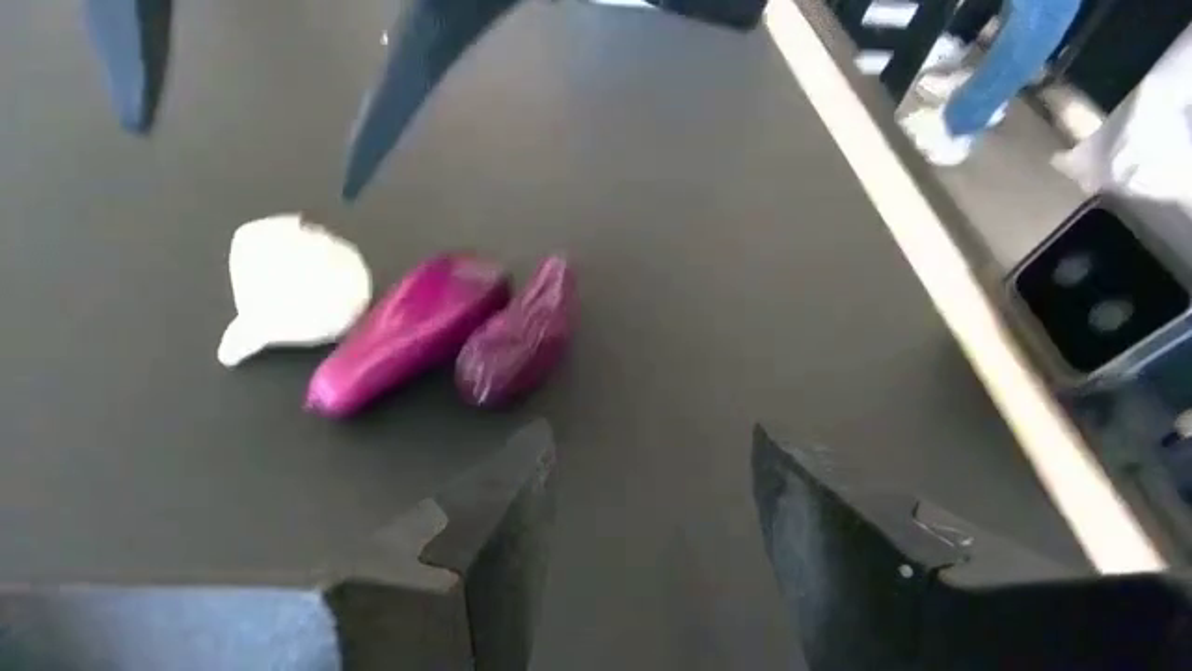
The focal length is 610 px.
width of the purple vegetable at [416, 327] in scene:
2cm
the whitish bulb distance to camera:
15cm
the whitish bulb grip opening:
3cm
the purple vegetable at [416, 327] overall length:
5cm
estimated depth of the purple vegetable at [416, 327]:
15cm
